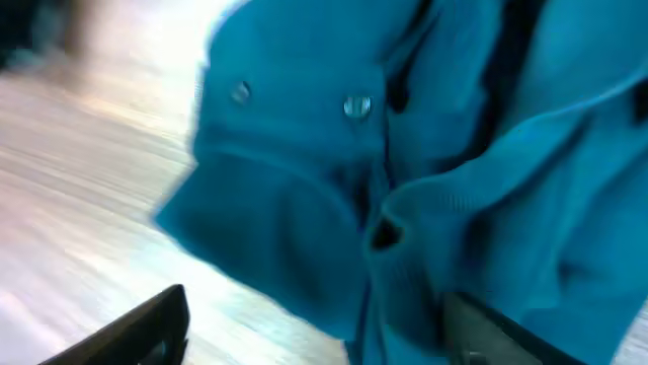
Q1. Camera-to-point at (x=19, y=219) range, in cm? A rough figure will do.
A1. About 40cm.

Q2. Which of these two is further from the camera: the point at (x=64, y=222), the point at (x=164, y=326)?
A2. The point at (x=64, y=222).

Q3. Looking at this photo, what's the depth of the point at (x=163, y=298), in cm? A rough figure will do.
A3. About 8cm.

